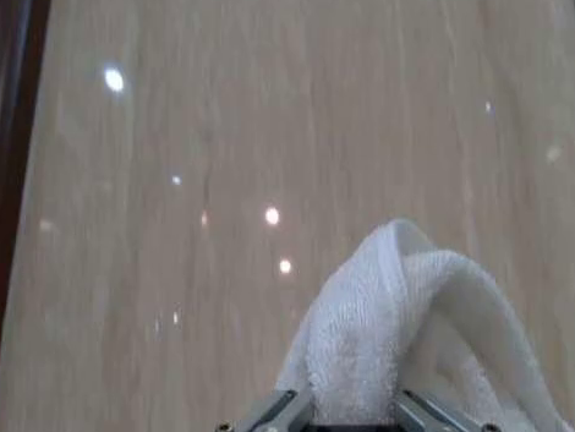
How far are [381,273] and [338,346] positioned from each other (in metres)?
0.032

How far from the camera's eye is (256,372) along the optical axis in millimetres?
268

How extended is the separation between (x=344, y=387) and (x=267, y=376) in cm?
11.2

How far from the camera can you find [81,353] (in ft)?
0.937

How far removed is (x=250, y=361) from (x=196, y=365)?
0.037m

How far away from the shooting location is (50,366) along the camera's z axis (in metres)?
0.285

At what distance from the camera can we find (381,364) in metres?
0.164

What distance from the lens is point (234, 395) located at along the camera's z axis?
26.6 centimetres

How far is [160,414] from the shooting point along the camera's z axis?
0.879 ft

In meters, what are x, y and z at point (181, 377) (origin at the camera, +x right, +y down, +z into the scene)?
(-0.071, 0.082, 0.273)

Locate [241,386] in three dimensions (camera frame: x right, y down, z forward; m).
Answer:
(-0.030, 0.086, 0.267)

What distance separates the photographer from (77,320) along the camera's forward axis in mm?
292

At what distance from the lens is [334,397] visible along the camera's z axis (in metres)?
0.164

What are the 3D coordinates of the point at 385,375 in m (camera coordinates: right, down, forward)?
(0.042, 0.050, 0.162)

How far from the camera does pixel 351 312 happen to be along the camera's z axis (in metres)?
0.174
